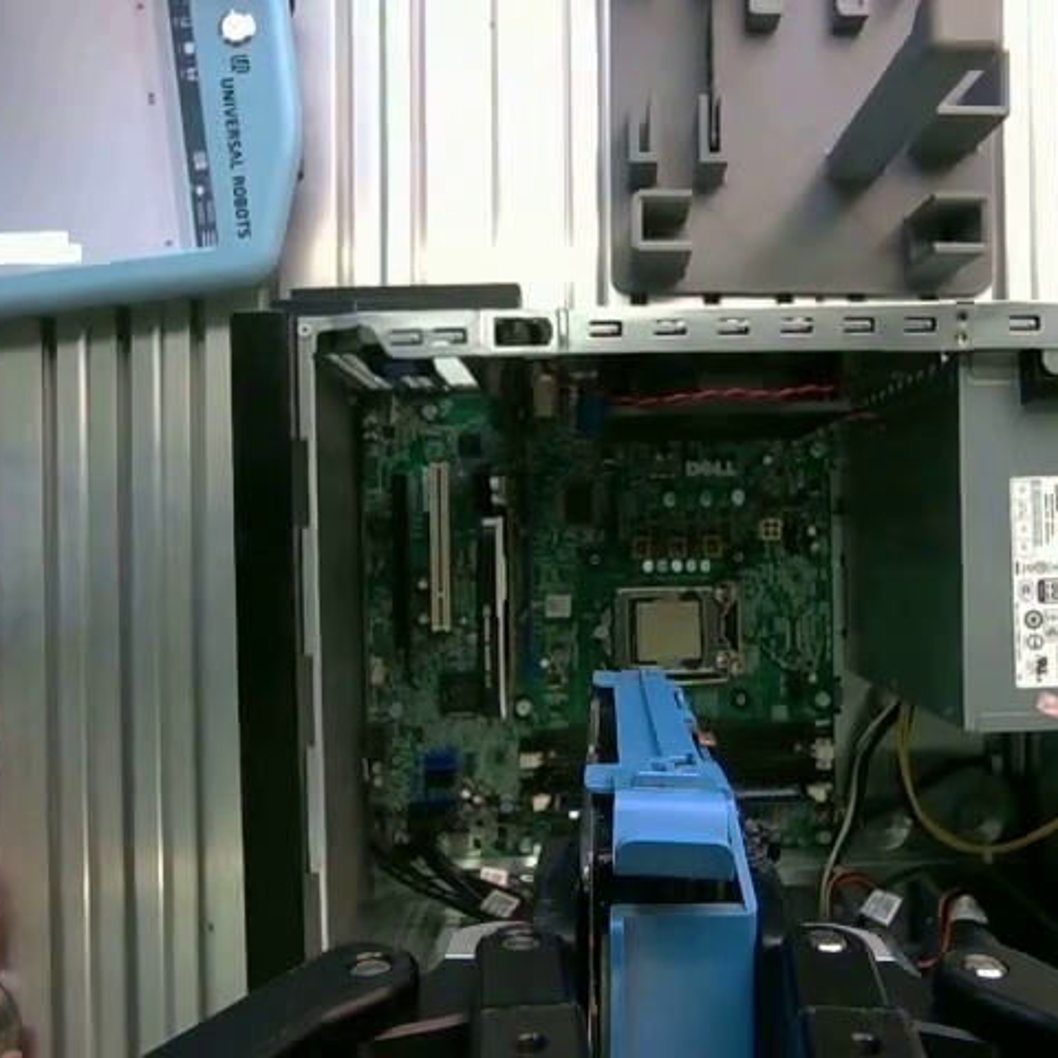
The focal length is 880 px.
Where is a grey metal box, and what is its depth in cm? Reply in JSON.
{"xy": [1001, 552], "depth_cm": 31.7}
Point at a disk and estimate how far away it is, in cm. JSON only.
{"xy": [668, 840], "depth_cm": 12.8}
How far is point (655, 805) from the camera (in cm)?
13.5
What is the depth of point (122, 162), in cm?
43.5
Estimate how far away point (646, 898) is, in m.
0.130
